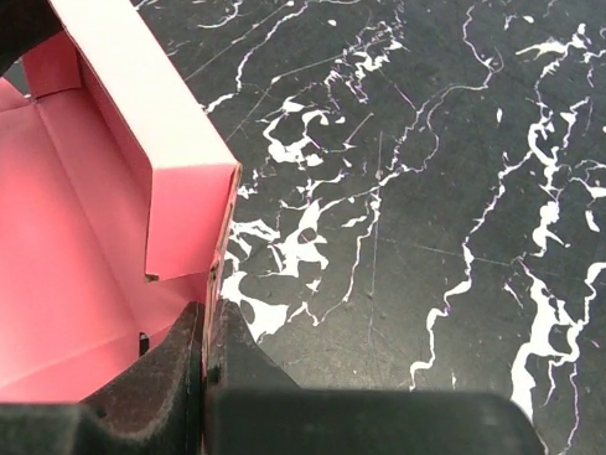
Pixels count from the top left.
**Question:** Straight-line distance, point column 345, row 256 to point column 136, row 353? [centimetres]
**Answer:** 9.2 centimetres.

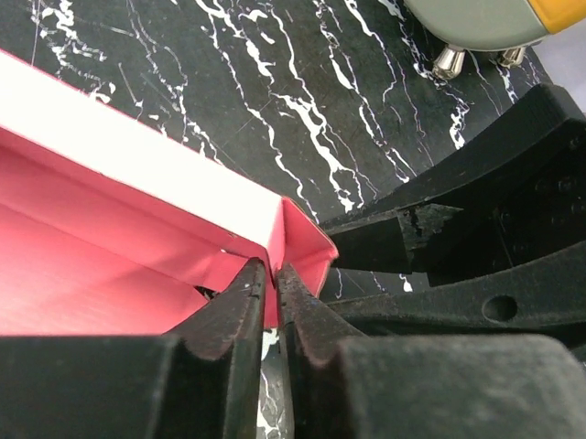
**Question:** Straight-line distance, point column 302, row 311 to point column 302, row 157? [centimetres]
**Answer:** 17.7 centimetres.

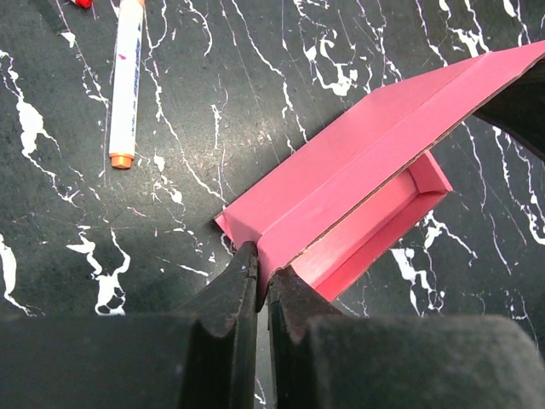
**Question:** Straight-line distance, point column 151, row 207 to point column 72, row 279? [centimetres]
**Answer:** 5.6 centimetres.

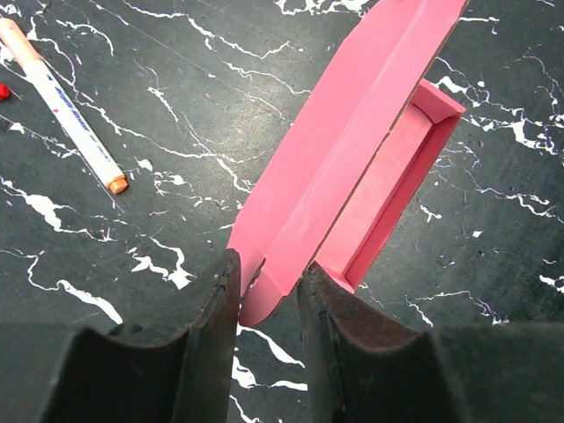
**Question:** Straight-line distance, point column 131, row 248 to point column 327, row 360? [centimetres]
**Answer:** 19.5 centimetres.

